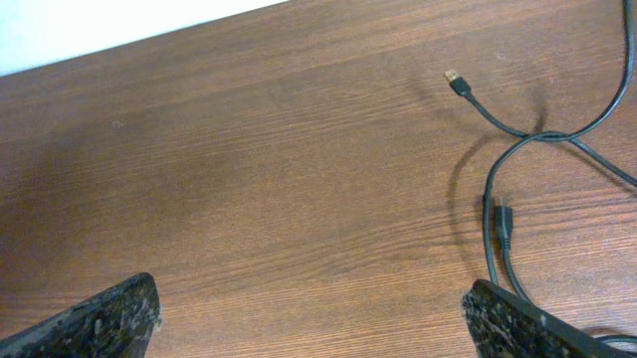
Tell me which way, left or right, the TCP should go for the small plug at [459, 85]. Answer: To line up with the small plug at [459, 85], the gripper must shift right.
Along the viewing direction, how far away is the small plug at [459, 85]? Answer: As far as I can tell, the small plug at [459, 85] is 36.8 cm from the camera.
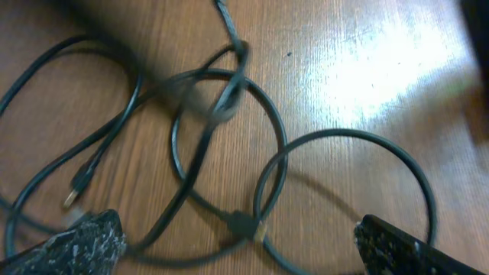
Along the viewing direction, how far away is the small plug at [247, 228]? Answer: As far as I can tell, the small plug at [247, 228] is 18.6 cm from the camera.
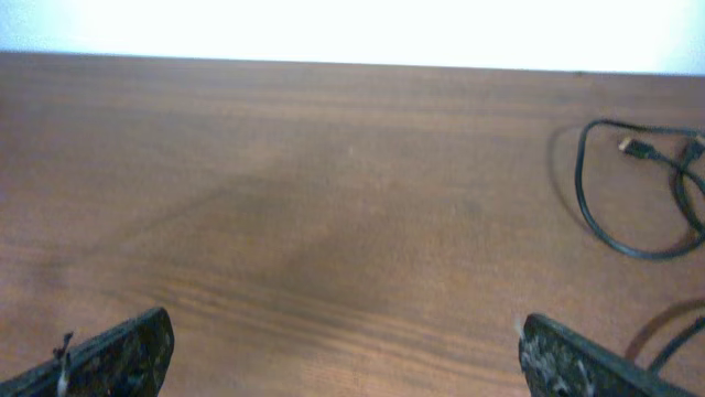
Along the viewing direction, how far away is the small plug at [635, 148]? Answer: As far as I can tell, the small plug at [635, 148] is 37.8 cm from the camera.
